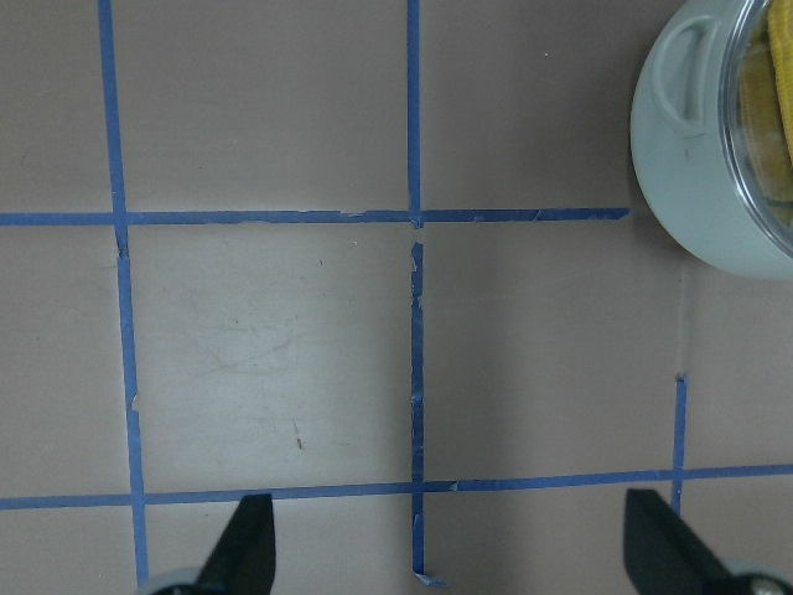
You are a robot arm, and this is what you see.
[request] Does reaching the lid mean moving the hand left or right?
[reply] right
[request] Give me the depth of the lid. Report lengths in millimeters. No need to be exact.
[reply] 436
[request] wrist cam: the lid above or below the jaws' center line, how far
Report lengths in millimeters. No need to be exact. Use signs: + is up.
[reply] +175
